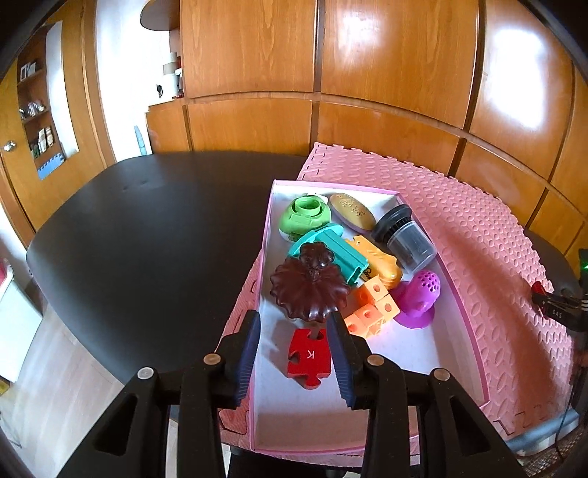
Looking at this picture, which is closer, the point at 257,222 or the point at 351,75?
the point at 257,222

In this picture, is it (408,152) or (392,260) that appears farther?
(408,152)

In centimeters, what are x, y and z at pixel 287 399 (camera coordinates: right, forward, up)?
(-0.4, 14.4, -10.6)

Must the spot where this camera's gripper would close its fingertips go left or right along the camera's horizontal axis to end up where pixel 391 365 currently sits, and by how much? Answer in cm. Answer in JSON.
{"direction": "right", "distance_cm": 3.8}

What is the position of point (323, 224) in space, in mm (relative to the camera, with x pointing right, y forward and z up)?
(33, 238, 34)

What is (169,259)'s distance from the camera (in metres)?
0.27

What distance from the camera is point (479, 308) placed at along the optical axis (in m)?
0.20

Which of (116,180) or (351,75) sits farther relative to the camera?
(116,180)

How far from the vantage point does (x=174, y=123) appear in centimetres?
56.6

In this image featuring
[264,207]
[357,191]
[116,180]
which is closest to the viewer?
[357,191]

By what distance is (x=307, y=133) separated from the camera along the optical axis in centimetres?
51.8

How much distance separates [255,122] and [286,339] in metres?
0.56

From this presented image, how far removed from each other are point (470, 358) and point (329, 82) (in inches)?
22.44

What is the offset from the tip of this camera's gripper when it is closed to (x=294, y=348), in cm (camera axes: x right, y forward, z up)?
(0.2, 2.8, -3.3)

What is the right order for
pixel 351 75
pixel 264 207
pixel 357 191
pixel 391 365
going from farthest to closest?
pixel 351 75
pixel 264 207
pixel 357 191
pixel 391 365

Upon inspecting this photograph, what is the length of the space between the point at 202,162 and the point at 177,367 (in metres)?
0.51

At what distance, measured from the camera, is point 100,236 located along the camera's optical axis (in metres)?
0.32

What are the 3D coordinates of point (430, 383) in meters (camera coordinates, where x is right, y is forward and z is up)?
(0.050, 0.061, -0.046)

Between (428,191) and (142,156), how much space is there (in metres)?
0.88

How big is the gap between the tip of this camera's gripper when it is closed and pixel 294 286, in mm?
44

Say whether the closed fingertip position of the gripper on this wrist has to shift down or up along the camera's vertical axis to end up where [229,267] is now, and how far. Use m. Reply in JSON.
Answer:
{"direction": "up", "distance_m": 0.022}

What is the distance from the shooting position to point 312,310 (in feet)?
0.54

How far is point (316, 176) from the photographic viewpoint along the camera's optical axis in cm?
38.5

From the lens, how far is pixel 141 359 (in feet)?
0.58

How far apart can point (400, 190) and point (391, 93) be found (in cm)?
25.6

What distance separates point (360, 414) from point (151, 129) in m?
0.94

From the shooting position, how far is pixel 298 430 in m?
0.13
